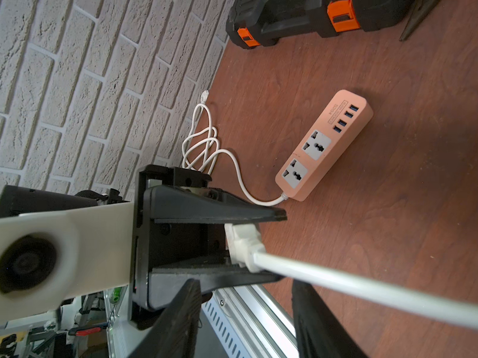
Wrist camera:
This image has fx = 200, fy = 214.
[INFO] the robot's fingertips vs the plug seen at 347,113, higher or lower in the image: lower
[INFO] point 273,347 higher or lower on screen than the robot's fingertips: lower
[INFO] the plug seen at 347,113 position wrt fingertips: right by 132 mm / up by 37 mm / forward by 215 mm
